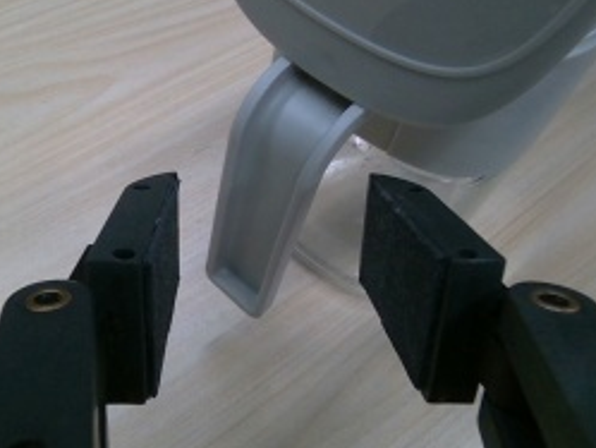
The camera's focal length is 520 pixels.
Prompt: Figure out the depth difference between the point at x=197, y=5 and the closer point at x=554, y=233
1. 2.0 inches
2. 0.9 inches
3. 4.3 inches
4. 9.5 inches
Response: 1

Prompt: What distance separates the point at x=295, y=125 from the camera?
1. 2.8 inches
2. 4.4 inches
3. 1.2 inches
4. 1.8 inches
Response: 2

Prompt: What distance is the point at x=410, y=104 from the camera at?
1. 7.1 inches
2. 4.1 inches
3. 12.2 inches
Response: 2

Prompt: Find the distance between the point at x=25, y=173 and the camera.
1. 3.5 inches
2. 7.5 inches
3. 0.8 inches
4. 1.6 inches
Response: 2

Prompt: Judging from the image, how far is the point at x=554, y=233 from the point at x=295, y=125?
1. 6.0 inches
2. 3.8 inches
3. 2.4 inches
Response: 1

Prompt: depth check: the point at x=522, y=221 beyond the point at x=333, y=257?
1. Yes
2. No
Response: 1

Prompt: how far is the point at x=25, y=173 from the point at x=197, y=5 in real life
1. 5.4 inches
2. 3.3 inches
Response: 1

